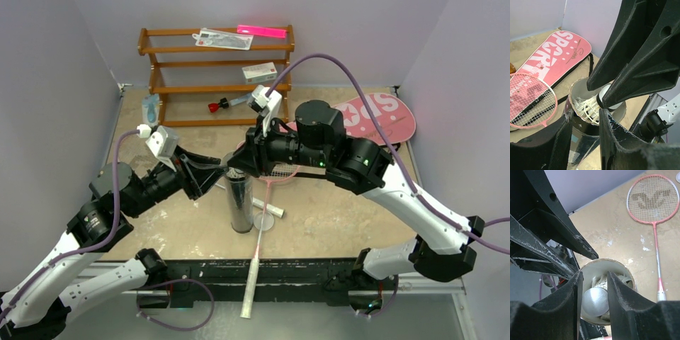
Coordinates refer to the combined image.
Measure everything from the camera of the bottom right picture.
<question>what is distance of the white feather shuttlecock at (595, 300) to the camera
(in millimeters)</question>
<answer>142 millimeters.</answer>
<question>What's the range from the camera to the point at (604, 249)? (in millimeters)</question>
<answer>613 millimeters.</answer>
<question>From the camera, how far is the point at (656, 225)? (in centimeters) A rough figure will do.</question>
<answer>58 centimeters.</answer>
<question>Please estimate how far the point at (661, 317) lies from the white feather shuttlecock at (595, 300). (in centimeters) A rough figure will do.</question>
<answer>11 centimeters.</answer>
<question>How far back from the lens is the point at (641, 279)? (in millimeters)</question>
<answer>526 millimeters.</answer>
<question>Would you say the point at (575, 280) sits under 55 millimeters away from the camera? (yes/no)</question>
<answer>No.</answer>
